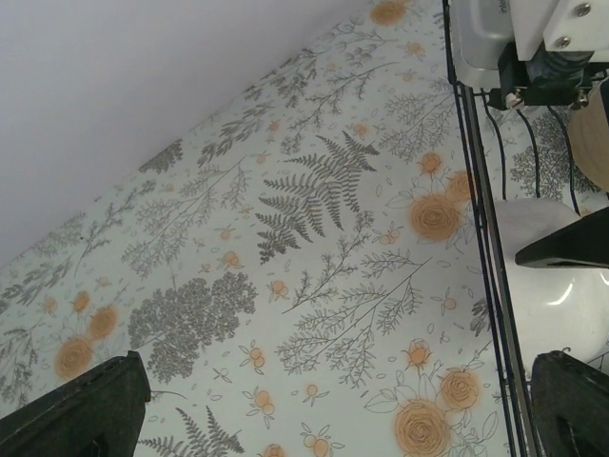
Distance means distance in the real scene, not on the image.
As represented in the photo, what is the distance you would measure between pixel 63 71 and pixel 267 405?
330 mm

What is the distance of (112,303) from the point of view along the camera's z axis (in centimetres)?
41.7

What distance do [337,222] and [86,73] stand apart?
0.851ft

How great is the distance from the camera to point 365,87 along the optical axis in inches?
17.22

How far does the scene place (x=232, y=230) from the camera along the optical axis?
1.351 feet

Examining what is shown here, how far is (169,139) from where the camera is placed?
476 millimetres

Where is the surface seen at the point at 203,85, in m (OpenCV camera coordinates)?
(-0.109, -0.154, 0.449)

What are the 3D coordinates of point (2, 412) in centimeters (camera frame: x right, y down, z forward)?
(-28.4, 17.4, 40.2)

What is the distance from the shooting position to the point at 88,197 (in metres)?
0.47

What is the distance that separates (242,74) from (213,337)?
11.28 inches

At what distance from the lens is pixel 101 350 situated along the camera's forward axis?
0.40 m

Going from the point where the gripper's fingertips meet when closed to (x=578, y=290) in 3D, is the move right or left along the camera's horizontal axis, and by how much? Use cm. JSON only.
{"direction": "right", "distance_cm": 13.7}

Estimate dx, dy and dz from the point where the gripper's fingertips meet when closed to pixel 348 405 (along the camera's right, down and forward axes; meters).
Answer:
(0.027, 0.103, 0.224)

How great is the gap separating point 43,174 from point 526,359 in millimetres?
450

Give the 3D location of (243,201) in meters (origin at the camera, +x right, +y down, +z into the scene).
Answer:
(-0.061, -0.027, 0.422)

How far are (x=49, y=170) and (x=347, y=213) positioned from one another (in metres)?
0.30

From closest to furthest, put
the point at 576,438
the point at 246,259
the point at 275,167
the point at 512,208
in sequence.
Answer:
the point at 576,438 < the point at 512,208 < the point at 246,259 < the point at 275,167

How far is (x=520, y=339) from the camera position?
0.711 ft

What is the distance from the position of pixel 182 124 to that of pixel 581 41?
1.413 ft

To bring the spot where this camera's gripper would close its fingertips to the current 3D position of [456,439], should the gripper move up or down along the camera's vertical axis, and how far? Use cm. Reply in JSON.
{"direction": "down", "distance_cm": 11.8}

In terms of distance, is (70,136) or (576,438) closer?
(576,438)

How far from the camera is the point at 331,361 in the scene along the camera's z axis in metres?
0.34

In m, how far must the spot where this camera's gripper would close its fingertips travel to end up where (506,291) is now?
0.12

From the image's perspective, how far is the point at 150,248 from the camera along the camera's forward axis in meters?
0.43

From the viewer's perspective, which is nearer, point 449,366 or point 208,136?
point 449,366

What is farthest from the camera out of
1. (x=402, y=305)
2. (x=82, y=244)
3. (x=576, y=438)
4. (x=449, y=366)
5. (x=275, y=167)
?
(x=82, y=244)

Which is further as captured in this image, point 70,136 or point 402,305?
point 70,136
